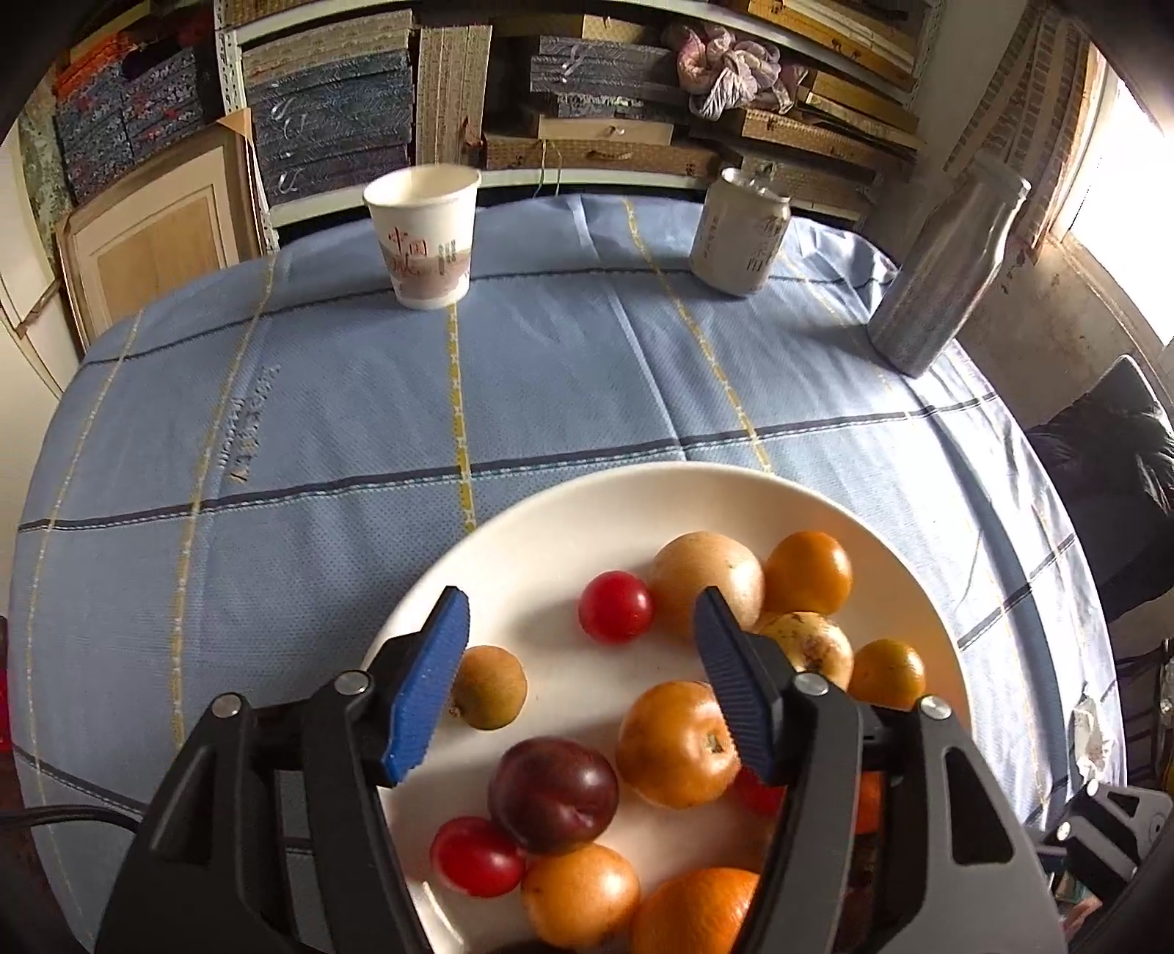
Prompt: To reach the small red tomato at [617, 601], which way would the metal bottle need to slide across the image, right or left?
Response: Left.

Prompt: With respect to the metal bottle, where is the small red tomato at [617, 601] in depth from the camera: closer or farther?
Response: Closer.

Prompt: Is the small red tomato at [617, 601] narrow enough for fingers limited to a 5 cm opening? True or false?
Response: True.

